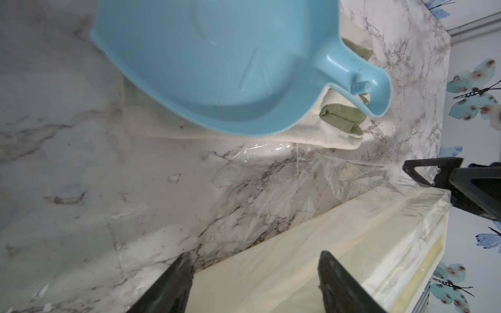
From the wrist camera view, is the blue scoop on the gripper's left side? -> yes
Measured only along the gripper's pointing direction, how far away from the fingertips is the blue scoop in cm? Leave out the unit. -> 7.1
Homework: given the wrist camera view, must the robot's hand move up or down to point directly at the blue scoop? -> up
